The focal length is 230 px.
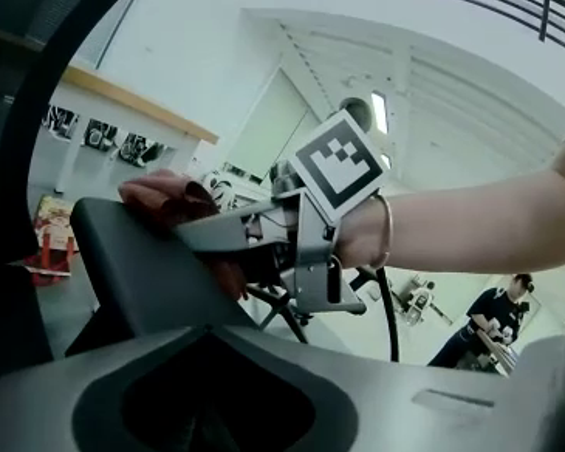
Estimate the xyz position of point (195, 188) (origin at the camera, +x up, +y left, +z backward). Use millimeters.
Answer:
(35, 77, -200)

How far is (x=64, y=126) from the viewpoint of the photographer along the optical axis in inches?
58.75

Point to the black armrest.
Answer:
(140, 279)

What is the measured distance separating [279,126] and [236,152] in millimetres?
1008

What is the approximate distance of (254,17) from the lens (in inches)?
96.70

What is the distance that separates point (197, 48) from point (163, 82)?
0.59 metres

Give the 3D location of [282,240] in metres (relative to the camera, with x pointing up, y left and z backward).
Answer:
(-0.012, 0.000, -0.193)

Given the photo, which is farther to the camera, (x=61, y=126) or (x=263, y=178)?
(x=263, y=178)

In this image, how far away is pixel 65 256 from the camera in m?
0.62

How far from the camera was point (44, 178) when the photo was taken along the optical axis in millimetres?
944

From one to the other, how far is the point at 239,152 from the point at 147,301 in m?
3.87

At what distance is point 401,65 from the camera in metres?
2.19

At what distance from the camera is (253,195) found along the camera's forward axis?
163.32 inches

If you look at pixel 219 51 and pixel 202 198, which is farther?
pixel 219 51

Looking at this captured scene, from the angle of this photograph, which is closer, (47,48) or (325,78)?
(47,48)

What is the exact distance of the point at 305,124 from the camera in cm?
453.9

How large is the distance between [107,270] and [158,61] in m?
2.85

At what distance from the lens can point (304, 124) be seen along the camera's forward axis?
450.5 centimetres
